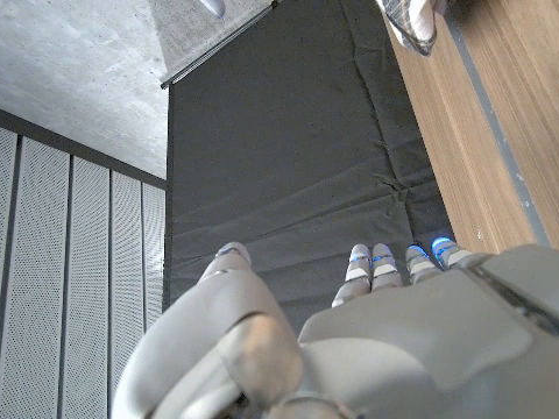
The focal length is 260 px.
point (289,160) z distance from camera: 77.7 centimetres
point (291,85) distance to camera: 83.5 centimetres
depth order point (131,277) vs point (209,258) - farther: point (131,277)
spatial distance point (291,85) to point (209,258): 56.4 centimetres
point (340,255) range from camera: 62.8 centimetres
